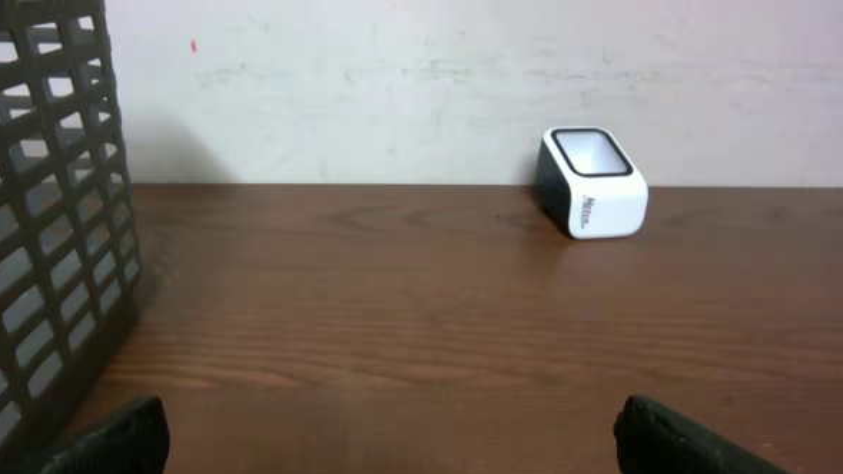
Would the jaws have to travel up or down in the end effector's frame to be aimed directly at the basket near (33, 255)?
down
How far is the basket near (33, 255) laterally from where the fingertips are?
17.8 cm to the left
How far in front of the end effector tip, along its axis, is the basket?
13.7 cm
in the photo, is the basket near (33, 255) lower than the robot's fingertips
no
